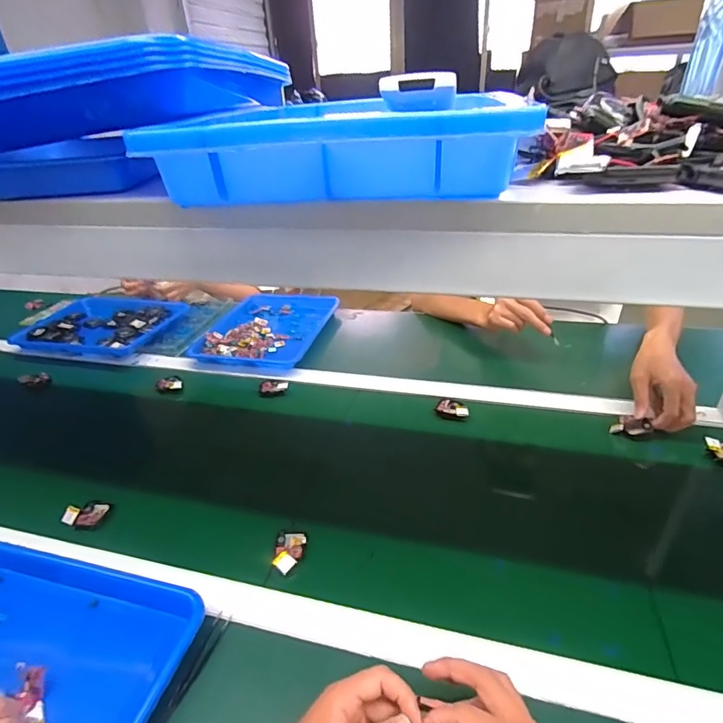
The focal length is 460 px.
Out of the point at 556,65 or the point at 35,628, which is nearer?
the point at 35,628

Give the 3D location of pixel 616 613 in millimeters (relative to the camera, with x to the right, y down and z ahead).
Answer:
(254, 252, 460)

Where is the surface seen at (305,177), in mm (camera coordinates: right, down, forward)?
(-31, -101, 252)

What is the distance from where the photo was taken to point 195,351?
0.92 metres

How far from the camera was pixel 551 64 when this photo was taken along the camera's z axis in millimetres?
759

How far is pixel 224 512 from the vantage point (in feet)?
2.54

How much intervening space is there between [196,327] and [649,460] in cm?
91.7

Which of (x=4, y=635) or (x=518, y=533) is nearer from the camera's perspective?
(x=4, y=635)

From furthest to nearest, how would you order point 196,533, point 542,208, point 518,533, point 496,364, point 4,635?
point 518,533, point 496,364, point 196,533, point 4,635, point 542,208

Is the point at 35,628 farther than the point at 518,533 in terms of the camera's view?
No

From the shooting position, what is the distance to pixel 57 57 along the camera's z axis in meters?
0.25

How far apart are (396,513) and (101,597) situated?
46.4cm

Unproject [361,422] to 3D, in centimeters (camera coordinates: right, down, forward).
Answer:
(-0.1, 10.5, 79.1)

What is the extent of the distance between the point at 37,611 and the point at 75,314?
0.80m

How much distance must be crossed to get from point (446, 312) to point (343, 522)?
495 millimetres

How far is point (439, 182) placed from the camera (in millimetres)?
243

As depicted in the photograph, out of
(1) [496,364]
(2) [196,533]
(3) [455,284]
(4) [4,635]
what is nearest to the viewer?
(3) [455,284]

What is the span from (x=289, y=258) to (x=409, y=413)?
20.14 inches

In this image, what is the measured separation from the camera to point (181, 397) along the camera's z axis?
0.86 meters

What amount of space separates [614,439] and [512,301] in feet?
0.93

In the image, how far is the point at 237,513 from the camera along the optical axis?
2.553ft

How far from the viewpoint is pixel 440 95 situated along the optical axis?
30.7cm

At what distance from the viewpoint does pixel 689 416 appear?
0.65 m
